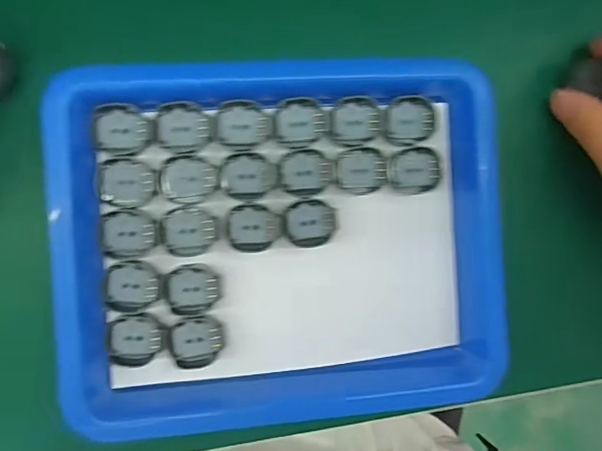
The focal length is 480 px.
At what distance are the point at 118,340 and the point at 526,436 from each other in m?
1.050

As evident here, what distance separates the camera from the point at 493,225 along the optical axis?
0.245 meters

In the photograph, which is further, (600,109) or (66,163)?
(600,109)

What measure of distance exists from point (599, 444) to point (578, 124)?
3.842 feet

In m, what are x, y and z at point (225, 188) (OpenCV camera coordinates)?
(-0.038, -0.019, 0.242)

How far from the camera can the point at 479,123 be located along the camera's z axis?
0.246 m

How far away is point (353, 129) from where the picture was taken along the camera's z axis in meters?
0.249

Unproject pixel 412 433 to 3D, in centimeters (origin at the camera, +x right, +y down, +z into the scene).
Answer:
(8.3, 15.4, 36.1)

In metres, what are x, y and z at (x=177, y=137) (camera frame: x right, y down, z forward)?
(-0.062, -0.044, 0.239)

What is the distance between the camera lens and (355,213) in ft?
0.857

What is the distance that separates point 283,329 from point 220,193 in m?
0.080

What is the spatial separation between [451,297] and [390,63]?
0.438 ft

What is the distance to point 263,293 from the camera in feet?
0.835

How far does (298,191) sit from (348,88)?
0.215 feet

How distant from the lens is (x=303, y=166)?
0.247 metres

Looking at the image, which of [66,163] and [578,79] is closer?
[66,163]

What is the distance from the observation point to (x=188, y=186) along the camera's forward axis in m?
0.241

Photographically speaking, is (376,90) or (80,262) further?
(376,90)

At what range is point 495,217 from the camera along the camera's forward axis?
9.63 inches

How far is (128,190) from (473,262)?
18.2 cm

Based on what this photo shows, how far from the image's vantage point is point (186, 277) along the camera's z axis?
24.3cm
